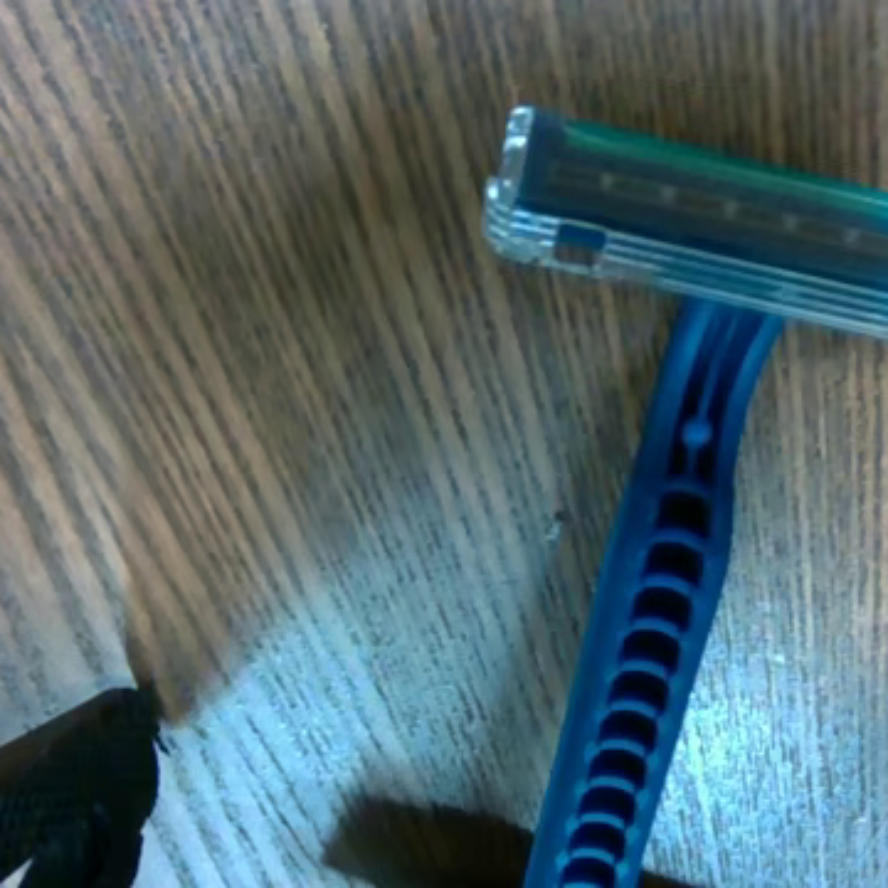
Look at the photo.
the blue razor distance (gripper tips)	63 mm
